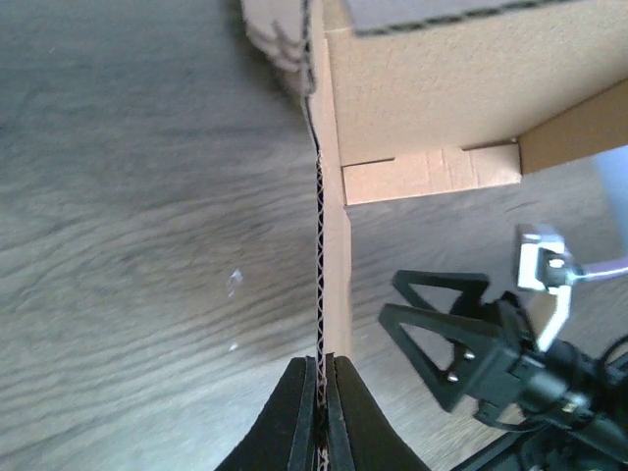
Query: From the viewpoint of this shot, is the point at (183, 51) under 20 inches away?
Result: Yep.
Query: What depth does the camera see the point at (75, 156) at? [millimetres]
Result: 319 millimetres.
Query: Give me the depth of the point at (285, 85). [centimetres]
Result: 40.3 centimetres.
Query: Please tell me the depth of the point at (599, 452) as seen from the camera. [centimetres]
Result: 43.3 centimetres.
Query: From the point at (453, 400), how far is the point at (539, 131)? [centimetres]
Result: 18.7 centimetres.
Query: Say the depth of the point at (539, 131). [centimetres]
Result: 25.0 centimetres.
